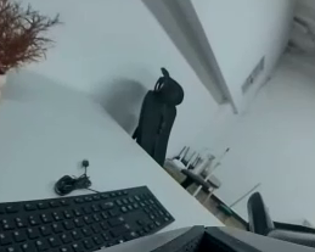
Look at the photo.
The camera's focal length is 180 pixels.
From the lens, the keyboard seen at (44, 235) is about 0.22 m away.
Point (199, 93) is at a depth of 1.90 m.
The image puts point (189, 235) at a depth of 0.09 m.
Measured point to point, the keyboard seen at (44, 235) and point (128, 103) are 1.12 m apart.
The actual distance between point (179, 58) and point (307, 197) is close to 2.81 m.
